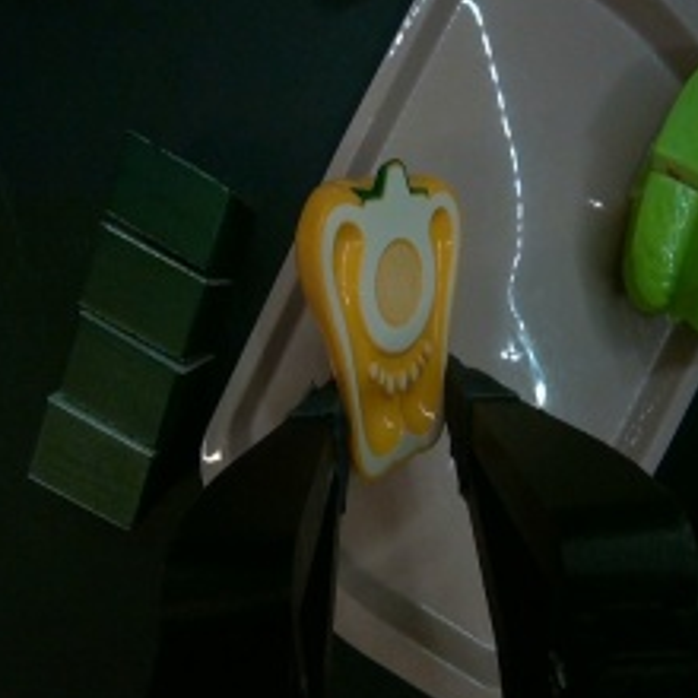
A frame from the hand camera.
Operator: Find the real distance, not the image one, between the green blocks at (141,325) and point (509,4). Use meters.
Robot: 0.147
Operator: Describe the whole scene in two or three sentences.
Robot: In dim light, a black gripper holds a yellow-orange toy pepper half over a pale tray. A bright green object sits at the right edge of the view, partly cut off. To the left, a row of dark green blocks rests on a dark surface.
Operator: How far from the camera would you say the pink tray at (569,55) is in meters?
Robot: 0.175
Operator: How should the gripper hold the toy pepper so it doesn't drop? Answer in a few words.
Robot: Firmly, from both sides
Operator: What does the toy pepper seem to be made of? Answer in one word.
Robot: Plastic
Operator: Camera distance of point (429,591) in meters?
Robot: 0.189
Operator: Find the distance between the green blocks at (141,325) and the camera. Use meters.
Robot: 0.141
